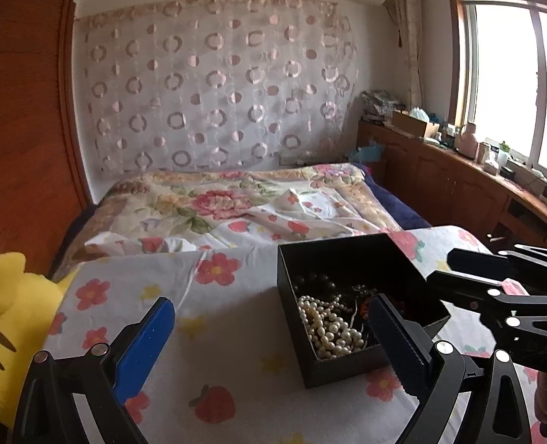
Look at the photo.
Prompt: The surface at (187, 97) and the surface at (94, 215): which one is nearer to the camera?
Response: The surface at (94, 215).

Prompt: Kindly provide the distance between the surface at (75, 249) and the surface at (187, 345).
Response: 28.8 in.

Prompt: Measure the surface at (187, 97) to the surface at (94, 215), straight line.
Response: 47.7 in.

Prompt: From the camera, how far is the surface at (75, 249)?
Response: 24.2 in.

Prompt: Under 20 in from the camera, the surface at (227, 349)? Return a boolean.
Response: True

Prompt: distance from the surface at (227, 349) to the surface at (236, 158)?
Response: 75.2 in.

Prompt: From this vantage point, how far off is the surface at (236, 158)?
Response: 77.5 in.

